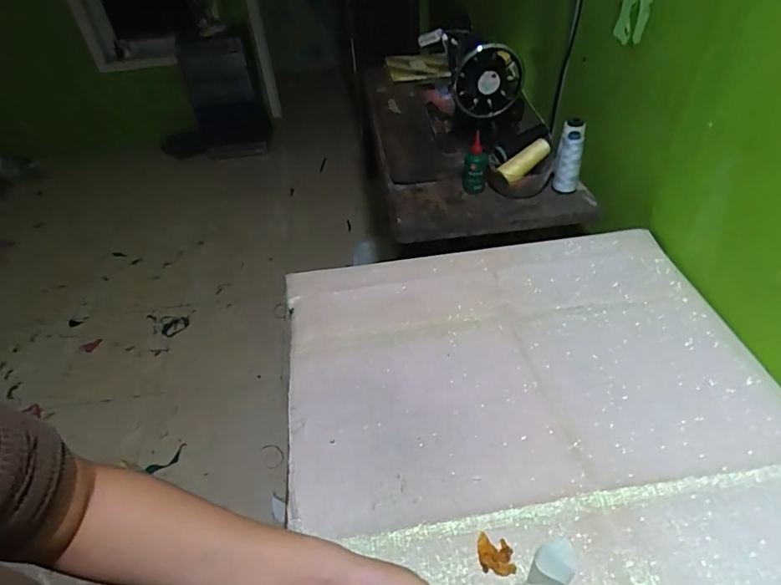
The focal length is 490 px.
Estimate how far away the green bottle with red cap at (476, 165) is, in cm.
94.5
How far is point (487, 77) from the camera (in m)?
0.935
